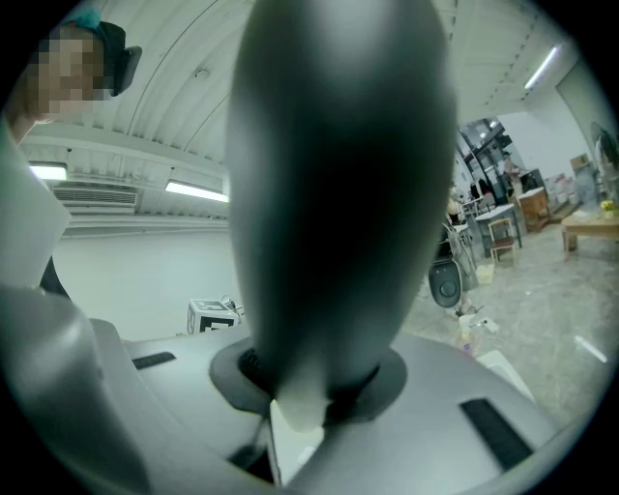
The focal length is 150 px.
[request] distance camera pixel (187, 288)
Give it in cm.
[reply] Around 214.1 cm
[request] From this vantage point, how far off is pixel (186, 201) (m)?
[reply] Around 2.094 m
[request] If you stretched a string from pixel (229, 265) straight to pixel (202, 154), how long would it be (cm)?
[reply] Around 244.3 cm
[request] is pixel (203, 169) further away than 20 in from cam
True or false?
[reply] True
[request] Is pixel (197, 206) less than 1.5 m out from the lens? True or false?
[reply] False
